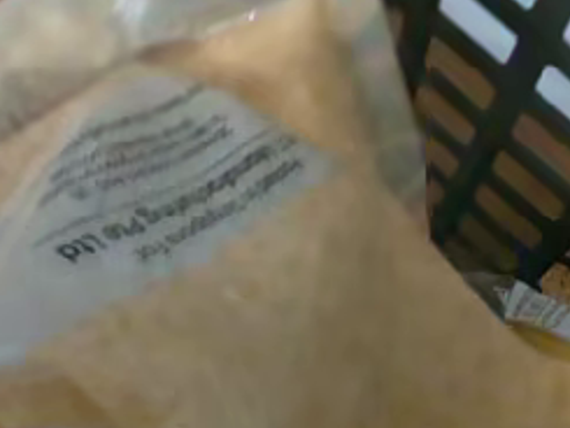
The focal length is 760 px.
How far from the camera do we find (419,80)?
8.65 inches

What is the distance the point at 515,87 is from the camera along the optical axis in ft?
0.620

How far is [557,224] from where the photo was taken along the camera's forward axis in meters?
0.214

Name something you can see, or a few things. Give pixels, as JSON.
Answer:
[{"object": "bag", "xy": [154, 212]}]

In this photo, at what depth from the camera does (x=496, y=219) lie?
23.9 cm

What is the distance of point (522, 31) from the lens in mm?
173

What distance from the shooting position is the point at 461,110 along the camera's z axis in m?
0.213

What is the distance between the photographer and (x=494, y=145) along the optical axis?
0.697 ft
